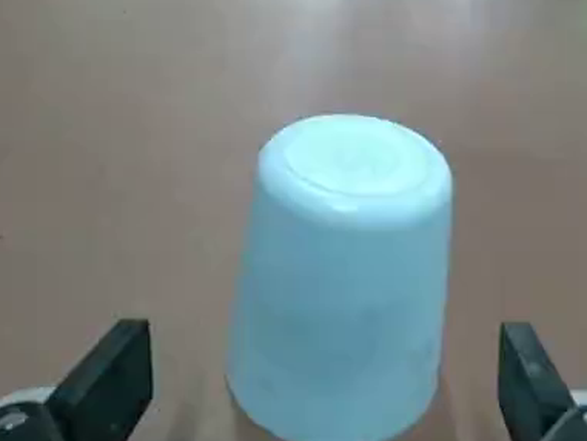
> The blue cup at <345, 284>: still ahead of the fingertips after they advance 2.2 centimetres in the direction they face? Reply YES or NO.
NO
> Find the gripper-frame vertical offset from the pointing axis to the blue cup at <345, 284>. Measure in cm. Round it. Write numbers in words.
up by one centimetre
